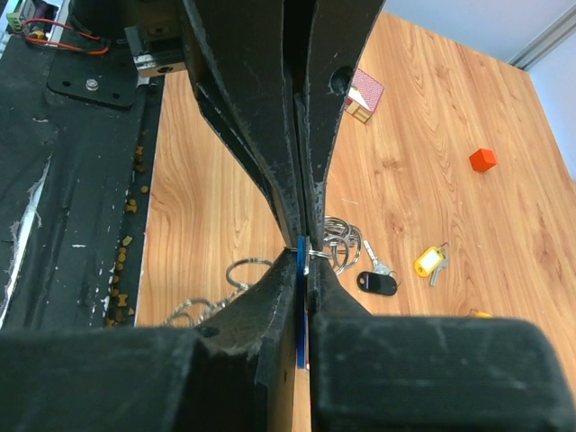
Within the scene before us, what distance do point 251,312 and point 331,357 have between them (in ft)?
0.19

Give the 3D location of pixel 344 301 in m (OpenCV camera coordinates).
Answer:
(0.014, 0.021, 0.094)

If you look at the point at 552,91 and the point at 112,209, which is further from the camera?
the point at 552,91

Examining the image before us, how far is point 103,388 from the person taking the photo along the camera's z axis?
3.3 centimetres

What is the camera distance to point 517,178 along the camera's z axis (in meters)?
0.59

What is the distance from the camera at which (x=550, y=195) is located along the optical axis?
0.61 metres

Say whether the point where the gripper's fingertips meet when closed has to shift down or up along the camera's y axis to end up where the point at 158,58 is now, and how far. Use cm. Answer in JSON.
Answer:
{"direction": "up", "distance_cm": 7.6}

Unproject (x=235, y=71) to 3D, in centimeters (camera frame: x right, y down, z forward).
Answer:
(-1.3, -3.6, 9.7)

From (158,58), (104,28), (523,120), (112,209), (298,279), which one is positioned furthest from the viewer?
(523,120)

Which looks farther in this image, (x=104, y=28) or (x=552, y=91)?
(x=552, y=91)

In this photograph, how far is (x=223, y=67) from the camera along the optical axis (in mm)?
95

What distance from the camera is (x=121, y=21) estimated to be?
37.5 cm

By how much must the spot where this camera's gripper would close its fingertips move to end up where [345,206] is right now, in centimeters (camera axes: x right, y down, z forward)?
(5.9, -2.8, 28.5)

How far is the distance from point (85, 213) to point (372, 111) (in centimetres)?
34.5

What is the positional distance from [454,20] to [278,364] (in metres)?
0.84

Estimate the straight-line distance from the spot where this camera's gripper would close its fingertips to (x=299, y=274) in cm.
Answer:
3.0

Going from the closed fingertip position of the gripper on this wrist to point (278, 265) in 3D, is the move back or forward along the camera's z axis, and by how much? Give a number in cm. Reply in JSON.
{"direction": "back", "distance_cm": 2.2}

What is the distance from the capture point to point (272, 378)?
0.06 meters

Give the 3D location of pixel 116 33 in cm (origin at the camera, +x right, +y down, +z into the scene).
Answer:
(-16.6, -17.8, 38.7)

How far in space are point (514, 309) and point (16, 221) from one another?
0.53 m

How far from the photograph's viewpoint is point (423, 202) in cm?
48.7

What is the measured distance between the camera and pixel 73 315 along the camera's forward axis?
0.971 ft

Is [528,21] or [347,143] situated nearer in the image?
[347,143]

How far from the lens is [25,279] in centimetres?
29.2

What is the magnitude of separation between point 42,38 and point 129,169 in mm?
150

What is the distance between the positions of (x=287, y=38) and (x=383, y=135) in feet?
1.42

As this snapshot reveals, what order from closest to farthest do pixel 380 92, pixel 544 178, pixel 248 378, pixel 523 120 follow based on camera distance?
1. pixel 248 378
2. pixel 380 92
3. pixel 544 178
4. pixel 523 120
